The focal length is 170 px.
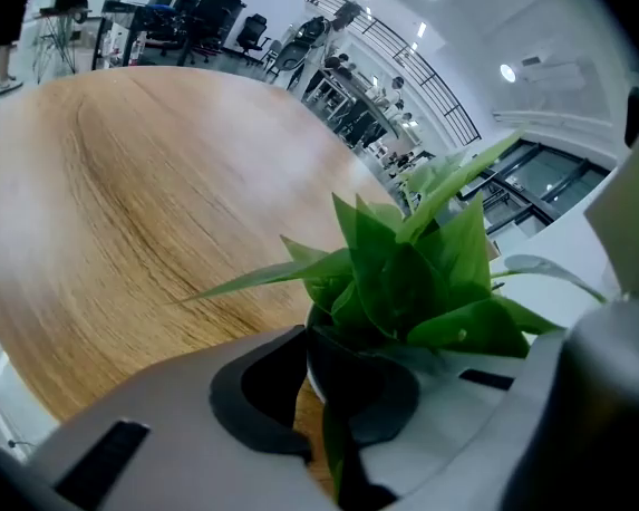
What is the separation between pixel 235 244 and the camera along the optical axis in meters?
0.148

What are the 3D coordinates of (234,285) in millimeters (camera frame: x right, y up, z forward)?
(-68, -25, 126)

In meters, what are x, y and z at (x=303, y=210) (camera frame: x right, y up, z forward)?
(-0.024, 0.069, 0.250)

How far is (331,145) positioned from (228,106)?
1.337ft

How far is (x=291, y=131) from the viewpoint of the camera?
0.379m

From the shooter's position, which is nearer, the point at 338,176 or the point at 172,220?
the point at 172,220

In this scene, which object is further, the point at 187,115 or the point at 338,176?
the point at 338,176

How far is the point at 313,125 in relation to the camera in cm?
55.0

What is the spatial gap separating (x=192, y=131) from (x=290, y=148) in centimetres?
20.5

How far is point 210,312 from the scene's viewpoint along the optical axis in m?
0.109

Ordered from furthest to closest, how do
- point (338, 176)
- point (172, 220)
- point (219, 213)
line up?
point (338, 176) > point (219, 213) > point (172, 220)

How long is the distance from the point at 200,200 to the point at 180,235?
0.046 m

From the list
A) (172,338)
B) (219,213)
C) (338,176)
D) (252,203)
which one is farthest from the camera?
(338,176)

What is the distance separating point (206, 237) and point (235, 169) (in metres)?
0.114

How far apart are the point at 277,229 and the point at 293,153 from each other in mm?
227

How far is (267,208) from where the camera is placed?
0.198 meters

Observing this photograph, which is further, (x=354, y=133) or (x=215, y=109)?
(x=354, y=133)

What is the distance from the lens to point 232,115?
0.237m

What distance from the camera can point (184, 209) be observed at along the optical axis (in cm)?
12.3

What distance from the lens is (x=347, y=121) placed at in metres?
1.213

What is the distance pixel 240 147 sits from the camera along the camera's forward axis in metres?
0.212

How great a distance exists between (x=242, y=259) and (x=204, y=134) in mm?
198

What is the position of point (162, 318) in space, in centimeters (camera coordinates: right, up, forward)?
(-10.6, -4.5, 8.5)
